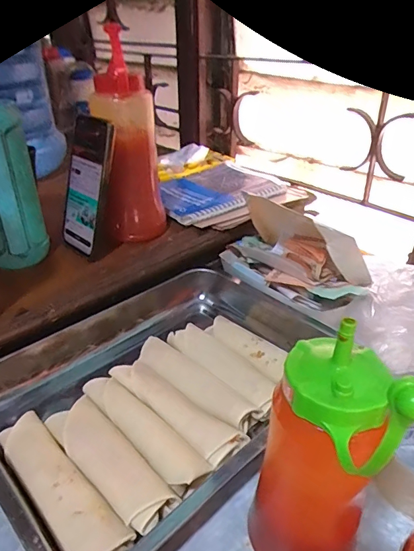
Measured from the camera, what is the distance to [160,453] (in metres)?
0.361

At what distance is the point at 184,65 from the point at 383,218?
499 mm

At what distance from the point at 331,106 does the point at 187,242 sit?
0.384 m

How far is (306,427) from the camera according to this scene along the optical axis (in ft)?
0.806

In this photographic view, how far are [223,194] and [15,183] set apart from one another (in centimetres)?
31.1

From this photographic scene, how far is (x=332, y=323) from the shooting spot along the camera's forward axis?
504 millimetres

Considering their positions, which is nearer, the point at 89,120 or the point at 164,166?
the point at 89,120

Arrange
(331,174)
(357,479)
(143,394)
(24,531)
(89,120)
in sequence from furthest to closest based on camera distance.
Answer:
(331,174)
(89,120)
(143,394)
(24,531)
(357,479)

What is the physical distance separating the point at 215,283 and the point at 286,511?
0.338 m

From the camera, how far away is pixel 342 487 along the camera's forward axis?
0.819ft

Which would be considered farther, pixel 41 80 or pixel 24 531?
pixel 41 80

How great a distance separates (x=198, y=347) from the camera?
483 mm

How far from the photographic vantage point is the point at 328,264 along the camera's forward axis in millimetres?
536

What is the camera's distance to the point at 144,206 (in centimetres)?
56.8

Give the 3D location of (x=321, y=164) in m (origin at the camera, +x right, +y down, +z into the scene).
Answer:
(0.219, -0.212, 0.826)

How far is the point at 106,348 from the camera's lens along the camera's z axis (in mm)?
509

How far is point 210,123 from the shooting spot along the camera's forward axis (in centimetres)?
89.4

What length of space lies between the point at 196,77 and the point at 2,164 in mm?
506

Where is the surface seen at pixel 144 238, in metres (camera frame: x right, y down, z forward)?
(-0.085, -0.051, 0.590)

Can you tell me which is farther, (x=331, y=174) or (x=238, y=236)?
(x=331, y=174)

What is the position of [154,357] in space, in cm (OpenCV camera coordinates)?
(-5.6, 8.7, 46.1)

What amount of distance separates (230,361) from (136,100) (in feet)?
1.033

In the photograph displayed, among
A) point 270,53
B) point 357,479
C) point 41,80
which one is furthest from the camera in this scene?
point 270,53
